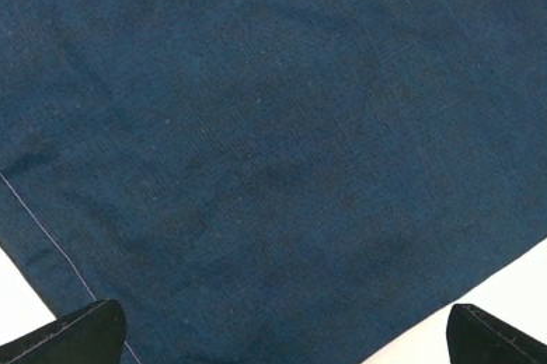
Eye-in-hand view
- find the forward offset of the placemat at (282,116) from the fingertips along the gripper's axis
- 6 in
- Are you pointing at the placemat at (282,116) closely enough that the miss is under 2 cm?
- No
